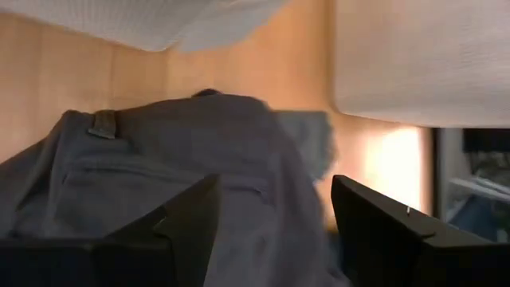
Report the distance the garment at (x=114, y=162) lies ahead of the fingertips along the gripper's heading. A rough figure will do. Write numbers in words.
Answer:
forty-two millimetres
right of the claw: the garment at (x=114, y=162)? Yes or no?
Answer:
no
